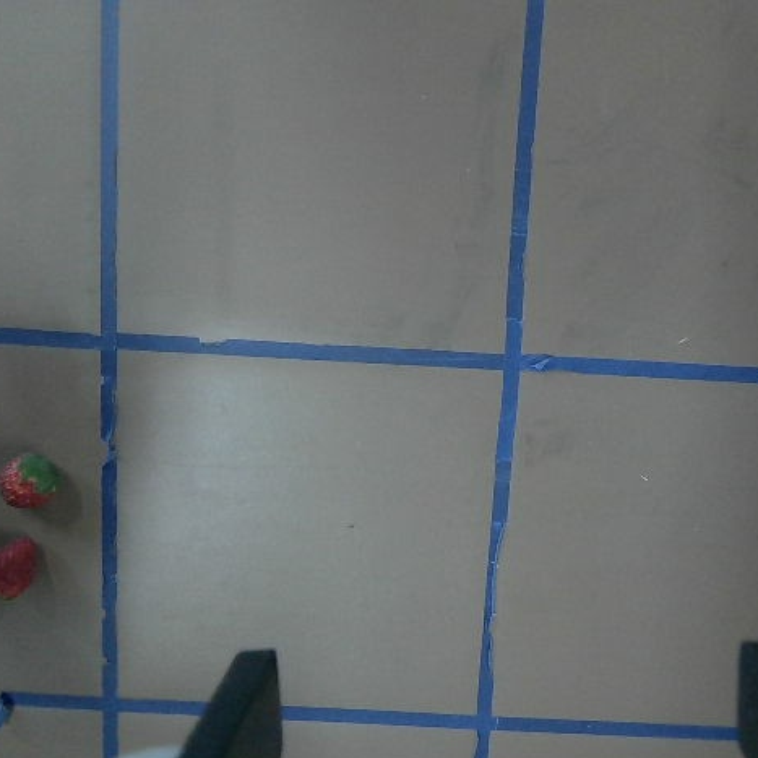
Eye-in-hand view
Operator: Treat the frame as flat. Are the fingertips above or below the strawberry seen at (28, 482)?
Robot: Below.
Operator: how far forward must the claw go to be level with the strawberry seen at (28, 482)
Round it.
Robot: Approximately 27 centimeters.
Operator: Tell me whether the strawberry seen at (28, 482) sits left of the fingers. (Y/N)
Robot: Y
